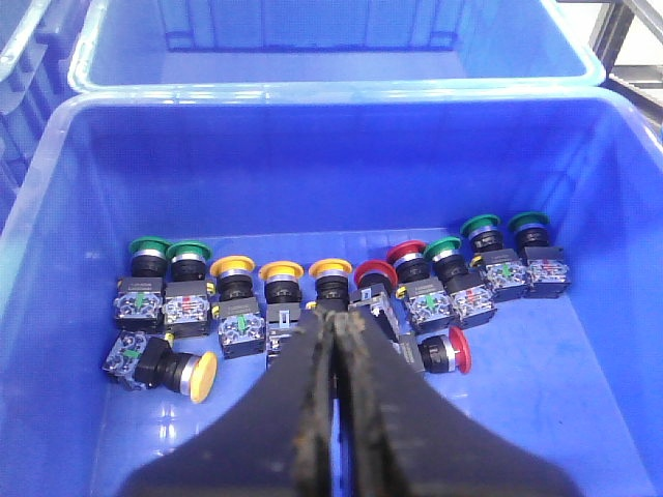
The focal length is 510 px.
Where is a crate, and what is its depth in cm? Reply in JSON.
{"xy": [295, 49], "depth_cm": 69.2}
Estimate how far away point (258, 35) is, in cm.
67.6
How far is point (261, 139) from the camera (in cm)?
39.4
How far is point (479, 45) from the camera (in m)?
0.626
